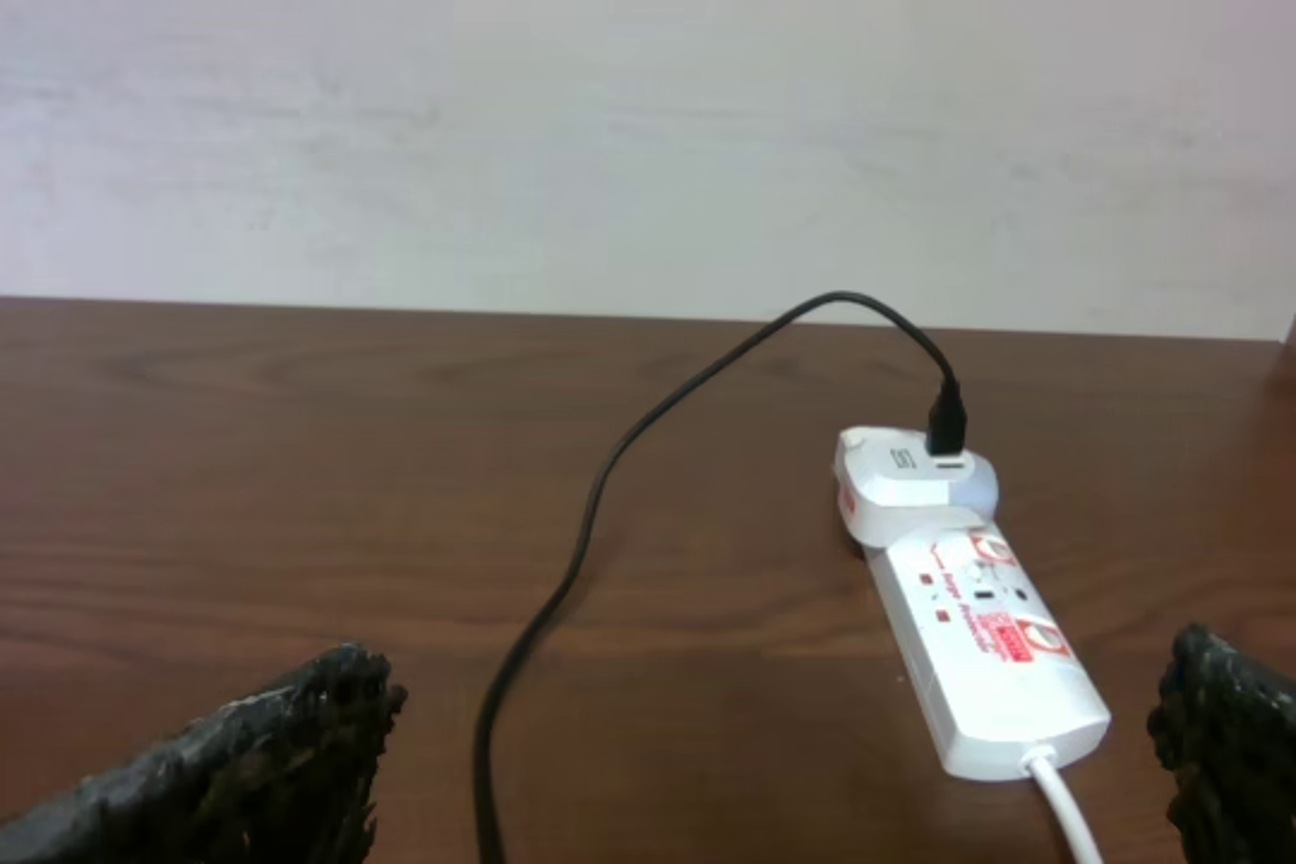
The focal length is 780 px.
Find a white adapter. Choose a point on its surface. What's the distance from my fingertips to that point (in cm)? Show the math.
Where the fingertips would meet: pixel (752, 714), depth ≈ 9.5 cm
White adapter: pixel (1014, 709), depth ≈ 27.6 cm
Ahead = object depth − fingertip depth = 27.6 − 9.5 = 18.1 cm
Right of the fingertips ≈ 9.3 cm
Down from the fingertips ≈ 6.5 cm
Distance = √(ahead² + right² + down²) = √(18.1² + 9.3² + 6.5²) = 21.4 cm
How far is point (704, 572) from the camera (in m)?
0.37
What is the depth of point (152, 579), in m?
0.34
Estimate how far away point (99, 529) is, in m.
0.36
